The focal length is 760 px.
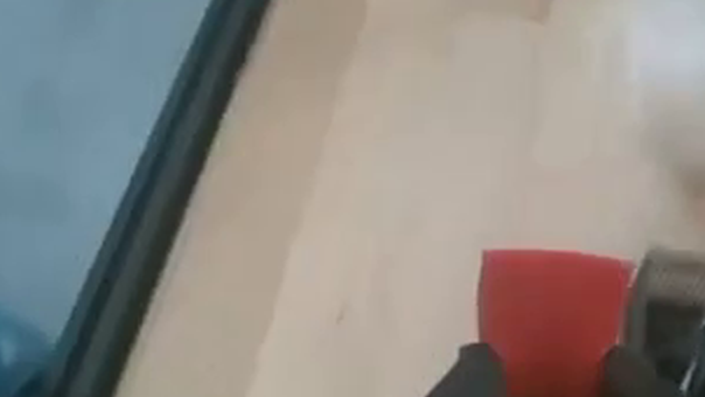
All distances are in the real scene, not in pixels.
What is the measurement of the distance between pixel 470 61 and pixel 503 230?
102mm

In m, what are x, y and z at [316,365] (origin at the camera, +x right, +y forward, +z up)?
(-0.014, 0.304, -0.067)

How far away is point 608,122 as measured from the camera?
0.360 metres

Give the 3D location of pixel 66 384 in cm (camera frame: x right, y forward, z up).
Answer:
(-11.0, 30.8, -7.3)

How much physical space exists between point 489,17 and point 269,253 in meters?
0.177

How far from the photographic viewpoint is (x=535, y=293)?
0.335ft

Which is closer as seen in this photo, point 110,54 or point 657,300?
point 657,300

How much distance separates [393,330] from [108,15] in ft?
4.461

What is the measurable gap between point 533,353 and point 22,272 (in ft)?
4.010

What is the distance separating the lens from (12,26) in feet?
5.041

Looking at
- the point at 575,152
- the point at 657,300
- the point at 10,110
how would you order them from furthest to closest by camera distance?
1. the point at 10,110
2. the point at 575,152
3. the point at 657,300

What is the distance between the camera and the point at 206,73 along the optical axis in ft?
1.288

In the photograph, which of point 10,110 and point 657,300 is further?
point 10,110

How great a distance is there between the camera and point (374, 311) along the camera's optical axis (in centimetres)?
31.5

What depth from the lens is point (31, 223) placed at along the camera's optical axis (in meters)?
1.260

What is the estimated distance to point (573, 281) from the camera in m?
0.102

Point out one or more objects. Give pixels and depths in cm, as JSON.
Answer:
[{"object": "small red eraser", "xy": [552, 314], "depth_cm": 10.2}]

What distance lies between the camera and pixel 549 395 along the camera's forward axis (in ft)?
0.331
